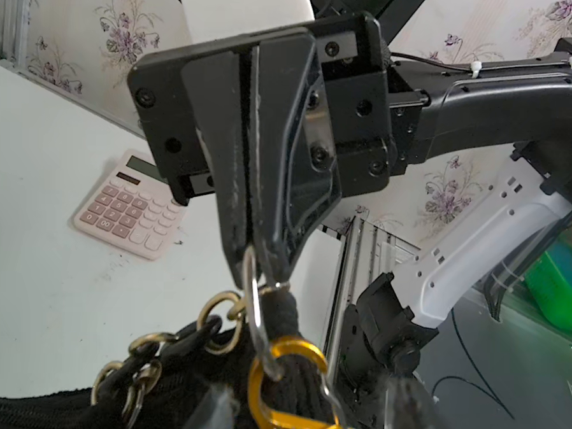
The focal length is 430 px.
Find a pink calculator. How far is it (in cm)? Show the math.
Position in the image: (129, 213)
Edge pixels: (99, 182), (171, 242)
Apparent span = sqrt((171 - 99)**2 + (242 - 182)**2) = 94 px
Real span ~ 13.0 cm
Distance = focal length * real span / apparent span = 430 * 13.0 / 94 = 59.5 cm
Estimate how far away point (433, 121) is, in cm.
28.2
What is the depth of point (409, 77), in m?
0.298
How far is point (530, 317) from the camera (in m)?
0.824
